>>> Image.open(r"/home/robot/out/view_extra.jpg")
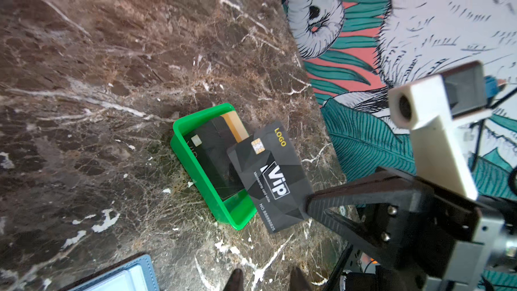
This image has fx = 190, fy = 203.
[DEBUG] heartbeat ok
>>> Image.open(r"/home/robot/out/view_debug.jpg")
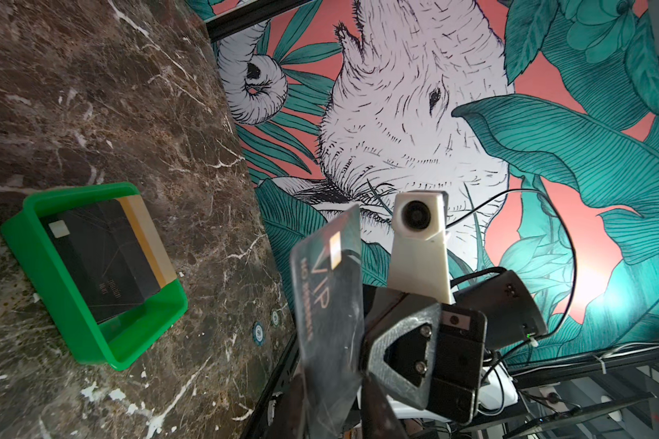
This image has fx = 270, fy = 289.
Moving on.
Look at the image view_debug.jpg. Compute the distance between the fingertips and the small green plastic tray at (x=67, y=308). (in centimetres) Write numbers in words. twenty-one centimetres
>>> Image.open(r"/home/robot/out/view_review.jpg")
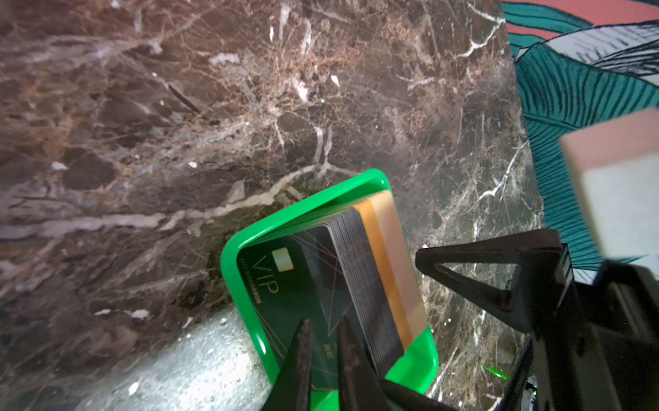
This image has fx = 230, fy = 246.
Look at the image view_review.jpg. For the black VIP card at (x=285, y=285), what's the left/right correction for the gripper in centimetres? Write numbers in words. left by two centimetres
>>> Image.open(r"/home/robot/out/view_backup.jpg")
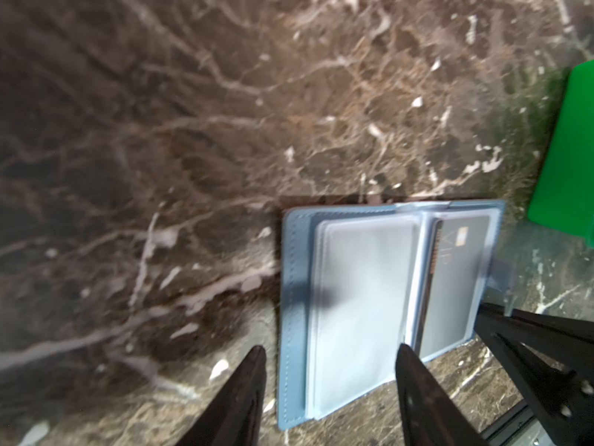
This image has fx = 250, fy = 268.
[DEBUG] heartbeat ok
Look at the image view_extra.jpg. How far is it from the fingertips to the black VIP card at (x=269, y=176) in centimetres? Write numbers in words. nine centimetres
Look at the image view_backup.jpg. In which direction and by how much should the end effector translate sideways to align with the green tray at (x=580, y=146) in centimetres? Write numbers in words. right by eighteen centimetres
